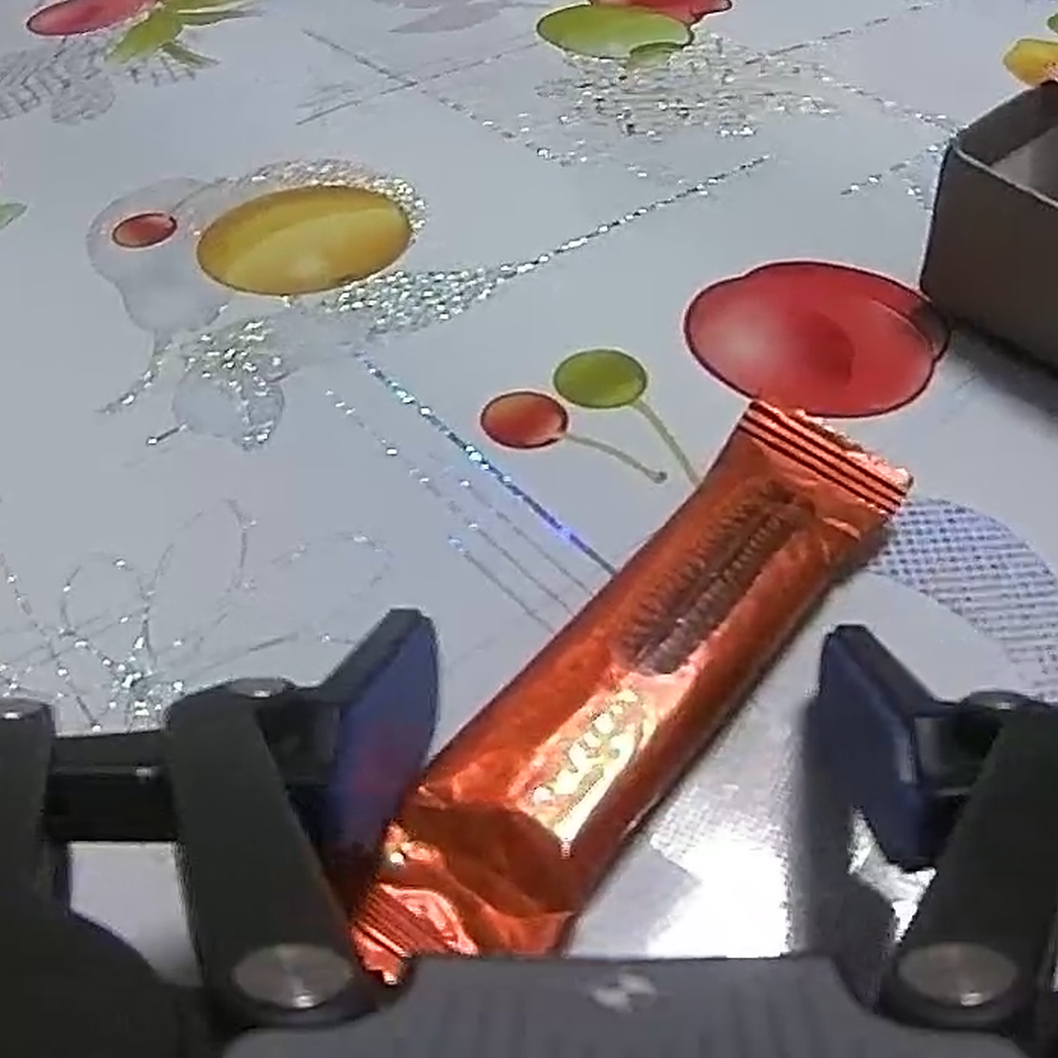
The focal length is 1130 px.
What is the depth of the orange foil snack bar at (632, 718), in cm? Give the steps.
Physical size ≈ 2.7 cm
Edges: (542, 648), (689, 763)
Apparent size = sqrt((689 - 542)^2 + (763 - 648)^2) = 187 px
Distance = focal length * physical size / apparent size = 1130 * 2.7 / 187 = 16.3 cm
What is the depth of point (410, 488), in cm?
20.4
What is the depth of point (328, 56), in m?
0.365
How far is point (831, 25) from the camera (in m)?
0.404
